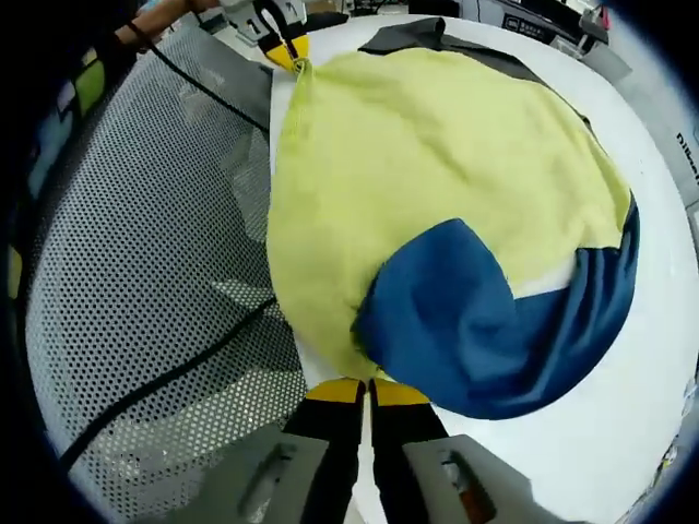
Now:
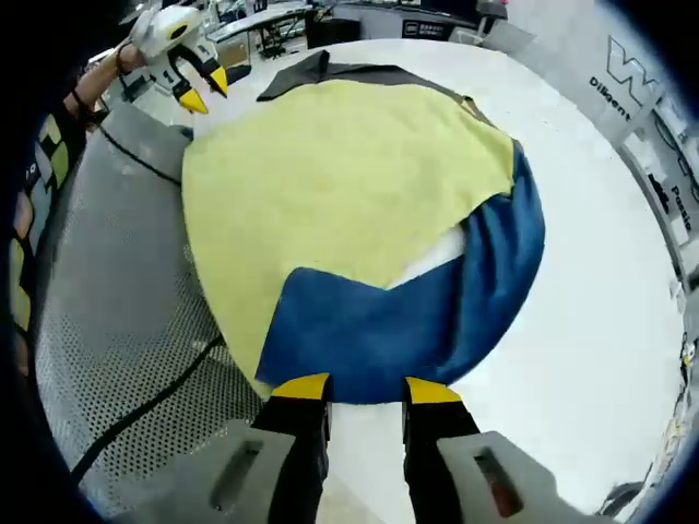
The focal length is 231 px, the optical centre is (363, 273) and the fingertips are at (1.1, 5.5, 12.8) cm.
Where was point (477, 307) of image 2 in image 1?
[563, 349]
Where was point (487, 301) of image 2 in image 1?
[571, 347]
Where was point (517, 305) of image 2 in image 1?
[593, 361]
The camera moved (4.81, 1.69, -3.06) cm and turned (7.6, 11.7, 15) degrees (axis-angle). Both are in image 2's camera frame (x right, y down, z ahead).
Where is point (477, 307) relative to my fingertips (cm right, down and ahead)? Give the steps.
In image 1: (563, 349)
Lens distortion: too large to triangulate
Depth by eye ≈ 15.4 cm
Right of the camera ≈ 8.4 cm
Down from the camera ≈ 2.5 cm
From the fingertips = (right, down, depth) - fingertips = (8.4, 2.5, 15.4) - (1.1, 5.5, 12.8) = (7.3, -3.0, 2.6) cm
Would the fingertips close on that exact spot? no
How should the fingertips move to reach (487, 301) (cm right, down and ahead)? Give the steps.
In image 1: (571, 347)
Lens distortion: too large to triangulate
Depth by eye ≈ 15.8 cm
Right of the camera ≈ 9.5 cm
Down from the camera ≈ 2.2 cm
From the fingertips = (right, down, depth) - fingertips = (9.5, 2.2, 15.8) - (1.1, 5.5, 12.8) = (8.4, -3.3, 3.0) cm
Would the fingertips close on that exact spot? no
